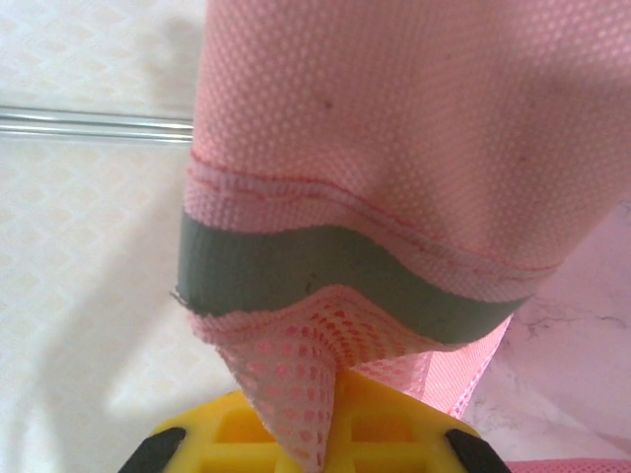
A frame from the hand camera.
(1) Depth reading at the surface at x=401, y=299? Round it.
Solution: About 7 centimetres.
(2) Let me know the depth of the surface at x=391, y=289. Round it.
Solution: About 7 centimetres.
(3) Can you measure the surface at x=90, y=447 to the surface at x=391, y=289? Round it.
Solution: About 64 centimetres.
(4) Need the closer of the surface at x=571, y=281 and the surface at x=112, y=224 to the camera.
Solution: The surface at x=571, y=281.
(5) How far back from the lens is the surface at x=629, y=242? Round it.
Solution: About 23 centimetres.
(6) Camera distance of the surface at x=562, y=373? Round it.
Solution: About 27 centimetres.
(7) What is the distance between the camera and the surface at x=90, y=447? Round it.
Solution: About 54 centimetres.
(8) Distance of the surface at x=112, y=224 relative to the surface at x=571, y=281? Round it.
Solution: About 60 centimetres.
